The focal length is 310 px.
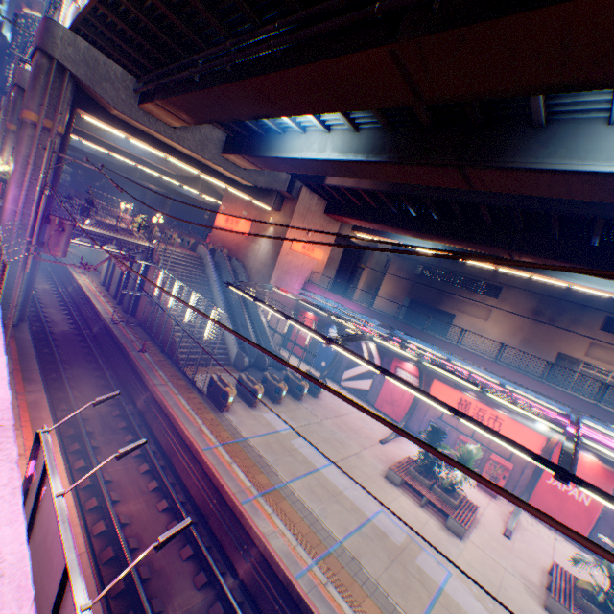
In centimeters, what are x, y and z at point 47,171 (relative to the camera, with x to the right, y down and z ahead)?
(-1012, -529, 1197)

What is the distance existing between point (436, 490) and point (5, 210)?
26.0 m

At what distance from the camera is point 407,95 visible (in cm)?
802

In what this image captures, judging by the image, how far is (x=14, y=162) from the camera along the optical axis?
16000mm

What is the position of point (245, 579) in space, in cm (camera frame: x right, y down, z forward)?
(-199, 877, 987)

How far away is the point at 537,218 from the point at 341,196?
48.9 feet

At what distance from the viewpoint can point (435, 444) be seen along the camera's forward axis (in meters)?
16.1

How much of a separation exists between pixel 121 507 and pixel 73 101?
19246 millimetres

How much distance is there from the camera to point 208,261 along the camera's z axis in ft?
87.6

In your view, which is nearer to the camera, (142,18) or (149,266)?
(142,18)

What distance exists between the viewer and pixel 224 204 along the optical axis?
113ft

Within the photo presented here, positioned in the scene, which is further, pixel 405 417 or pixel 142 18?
pixel 405 417

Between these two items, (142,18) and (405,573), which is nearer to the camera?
(405,573)

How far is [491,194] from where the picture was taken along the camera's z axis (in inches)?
668

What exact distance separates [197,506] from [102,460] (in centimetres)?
419

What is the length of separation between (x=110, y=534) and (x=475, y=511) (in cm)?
1527

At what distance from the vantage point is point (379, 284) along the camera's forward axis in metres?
54.5

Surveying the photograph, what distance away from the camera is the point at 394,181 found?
1441 cm

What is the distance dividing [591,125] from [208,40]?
13.0m

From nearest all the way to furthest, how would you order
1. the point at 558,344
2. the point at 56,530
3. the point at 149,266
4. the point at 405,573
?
1. the point at 56,530
2. the point at 405,573
3. the point at 149,266
4. the point at 558,344

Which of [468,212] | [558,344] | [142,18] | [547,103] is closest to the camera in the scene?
[547,103]

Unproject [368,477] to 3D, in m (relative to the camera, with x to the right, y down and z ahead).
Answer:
(3.09, 8.52, 15.35)

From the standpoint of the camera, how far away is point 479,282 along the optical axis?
4028 centimetres
